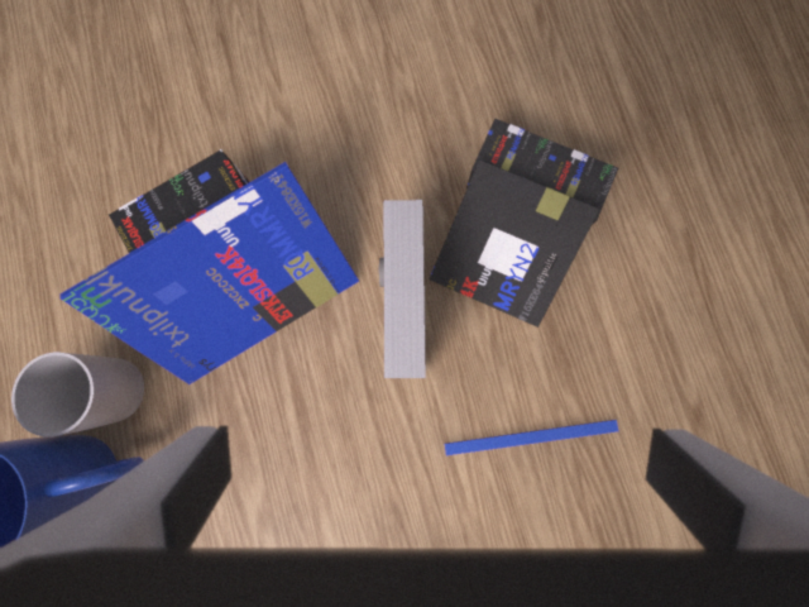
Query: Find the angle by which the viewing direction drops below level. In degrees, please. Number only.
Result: 82
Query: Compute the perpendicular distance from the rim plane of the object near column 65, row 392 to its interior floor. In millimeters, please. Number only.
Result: 60
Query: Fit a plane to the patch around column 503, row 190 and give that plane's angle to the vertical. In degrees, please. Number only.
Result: 66
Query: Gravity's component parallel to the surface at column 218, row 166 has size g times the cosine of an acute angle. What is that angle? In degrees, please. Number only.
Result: 90
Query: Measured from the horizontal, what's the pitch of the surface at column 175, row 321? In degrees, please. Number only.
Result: 58
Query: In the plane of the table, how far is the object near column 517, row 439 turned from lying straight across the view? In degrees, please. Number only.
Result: 8
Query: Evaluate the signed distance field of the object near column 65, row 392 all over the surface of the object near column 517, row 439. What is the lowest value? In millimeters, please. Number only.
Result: 243
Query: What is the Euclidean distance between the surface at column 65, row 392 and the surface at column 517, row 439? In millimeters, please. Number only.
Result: 349
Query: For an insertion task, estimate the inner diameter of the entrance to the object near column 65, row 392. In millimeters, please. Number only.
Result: 52
